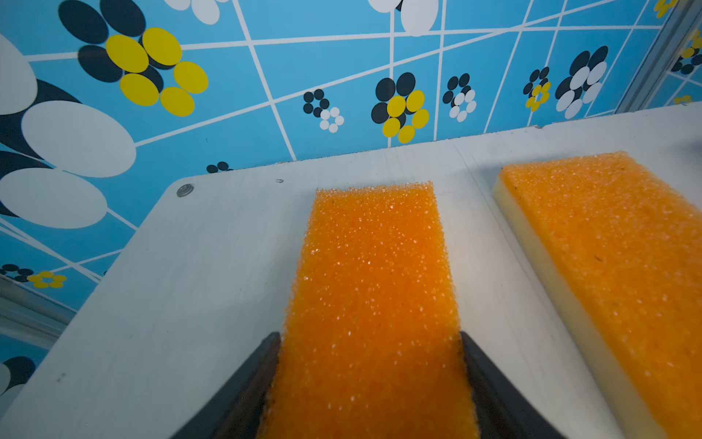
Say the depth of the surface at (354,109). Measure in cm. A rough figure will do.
38 centimeters
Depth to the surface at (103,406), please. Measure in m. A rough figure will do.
0.10 meters
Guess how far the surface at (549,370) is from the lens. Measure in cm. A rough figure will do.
9 centimeters
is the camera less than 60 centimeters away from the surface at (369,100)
yes
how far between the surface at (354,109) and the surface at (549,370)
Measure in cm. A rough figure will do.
36 centimeters
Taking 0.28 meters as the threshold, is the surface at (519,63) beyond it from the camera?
yes
